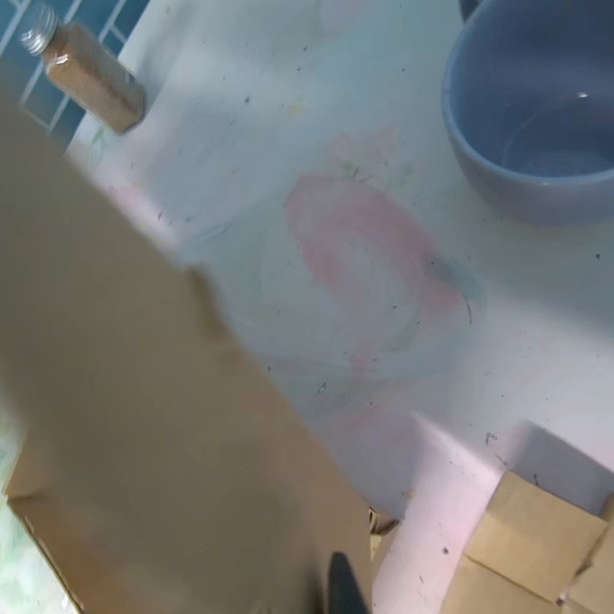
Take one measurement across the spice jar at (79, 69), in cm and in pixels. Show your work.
Physical size: about 6.1 cm
Opposite edges: (61, 90), (102, 45)
Size in pixels = sqrt((102 - 61)^2 + (90 - 45)^2) = 61 px
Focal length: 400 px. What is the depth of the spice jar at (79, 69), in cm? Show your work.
Depth = focal length * physical size / size in pixels = 400 * 6.1 / 61 = 40.0 cm
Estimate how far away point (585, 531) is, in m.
0.183
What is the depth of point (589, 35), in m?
0.207
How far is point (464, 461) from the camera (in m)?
0.229
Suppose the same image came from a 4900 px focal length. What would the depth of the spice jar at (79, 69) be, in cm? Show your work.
Depth = focal length * physical size / size in pixels = 4900 * 6.1 / 61 = 490.0 cm
